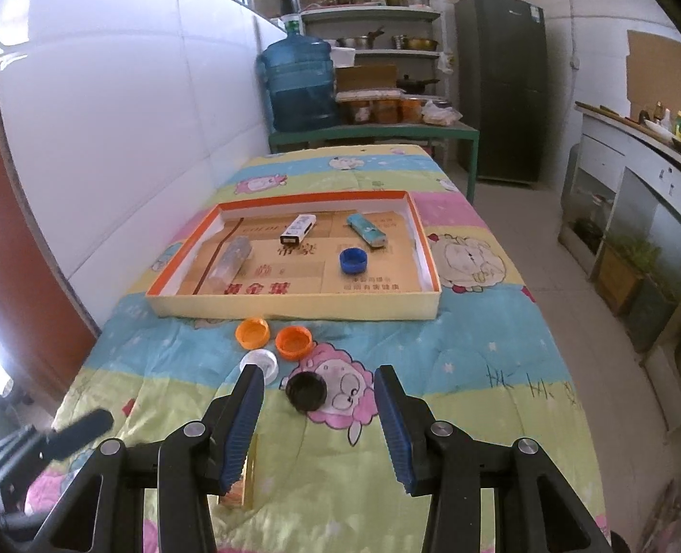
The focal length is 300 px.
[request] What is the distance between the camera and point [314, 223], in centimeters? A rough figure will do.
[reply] 41 centimeters
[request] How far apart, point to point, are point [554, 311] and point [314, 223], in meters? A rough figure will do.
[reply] 1.05 meters
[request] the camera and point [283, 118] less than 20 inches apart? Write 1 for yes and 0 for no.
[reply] 0
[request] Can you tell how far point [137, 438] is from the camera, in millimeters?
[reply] 173 millimeters
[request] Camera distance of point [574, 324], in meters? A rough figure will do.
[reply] 0.87 meters
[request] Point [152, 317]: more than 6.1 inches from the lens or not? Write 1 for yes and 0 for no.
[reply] 1
